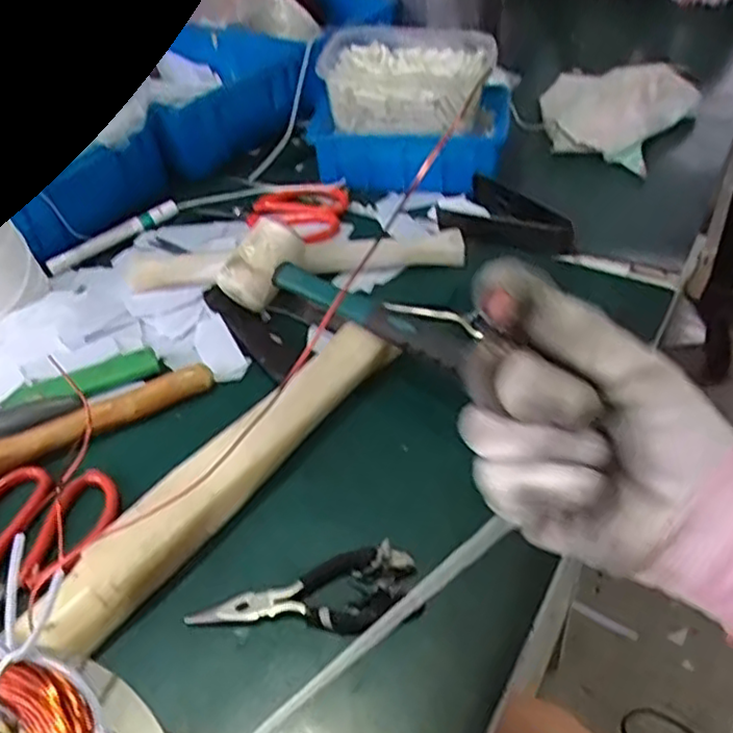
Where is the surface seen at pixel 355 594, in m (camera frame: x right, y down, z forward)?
(-0.006, 0.130, 0.404)

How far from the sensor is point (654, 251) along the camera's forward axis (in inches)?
24.85

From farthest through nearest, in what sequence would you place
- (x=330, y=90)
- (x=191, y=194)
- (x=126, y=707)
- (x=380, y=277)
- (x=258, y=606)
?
(x=191, y=194)
(x=330, y=90)
(x=380, y=277)
(x=258, y=606)
(x=126, y=707)

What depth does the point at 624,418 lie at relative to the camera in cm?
24.0

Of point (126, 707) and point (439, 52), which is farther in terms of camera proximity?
point (439, 52)

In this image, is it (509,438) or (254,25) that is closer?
(509,438)

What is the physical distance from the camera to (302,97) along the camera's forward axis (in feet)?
2.486

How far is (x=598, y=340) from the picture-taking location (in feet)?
0.794

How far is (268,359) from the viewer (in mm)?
544

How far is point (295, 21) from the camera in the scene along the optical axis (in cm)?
83.1

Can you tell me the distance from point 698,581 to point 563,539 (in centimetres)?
4.7

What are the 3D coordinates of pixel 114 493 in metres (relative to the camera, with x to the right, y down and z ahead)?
(-0.167, 0.084, 0.467)

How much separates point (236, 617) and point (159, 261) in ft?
1.183

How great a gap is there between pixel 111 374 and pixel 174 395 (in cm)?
6.1

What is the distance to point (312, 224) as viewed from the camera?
660 mm

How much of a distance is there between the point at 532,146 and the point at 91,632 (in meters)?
0.589

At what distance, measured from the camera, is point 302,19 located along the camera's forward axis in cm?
83.2

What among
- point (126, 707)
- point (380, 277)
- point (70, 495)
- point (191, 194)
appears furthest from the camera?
point (191, 194)

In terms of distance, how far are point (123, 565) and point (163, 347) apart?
218 mm

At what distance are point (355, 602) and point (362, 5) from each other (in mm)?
711

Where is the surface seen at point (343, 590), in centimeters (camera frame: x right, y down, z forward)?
(-1.4, 12.9, 40.7)

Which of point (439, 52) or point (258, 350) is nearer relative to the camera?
point (258, 350)

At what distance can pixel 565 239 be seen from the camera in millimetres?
590
